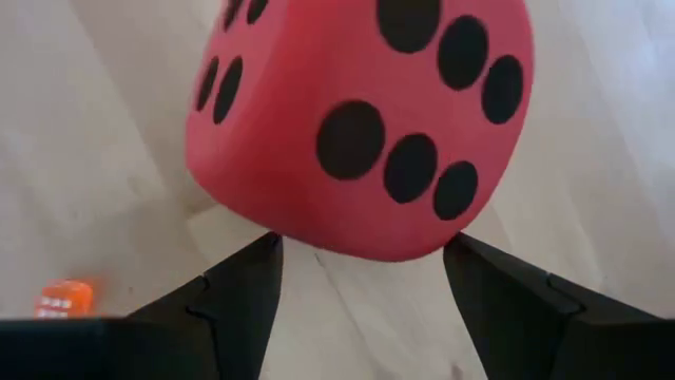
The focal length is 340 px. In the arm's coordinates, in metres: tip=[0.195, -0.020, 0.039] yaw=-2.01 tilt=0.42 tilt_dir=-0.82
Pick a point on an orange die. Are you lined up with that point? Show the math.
Orange die: at (66, 300)
Spot straight below the gripper: (339, 229)
Offset right in the image ≈ -0.113 m
Offset up in the image ≈ -0.027 m
Image right, in the arm's axes = (cos(yaw), sin(yaw)) = (cos(-2.01), sin(-2.01)) = (-0.425, -0.905)
Image up, in the arm's axes = (-sin(yaw), cos(yaw)) = (0.905, -0.425)
Move = offset right × image right + offset up × image up = -0.113 × (-0.425, -0.905) + (-0.027) × (0.905, -0.425) = (0.024, 0.114) m
Target = tip + move = (0.195, -0.020) + (0.024, 0.114) = (0.219, 0.094) m
Length of the move = √(0.024² + 0.114²) = 0.116 m
Lined up (within 0.02 m)? 0.116 ≥ 0.02, so no
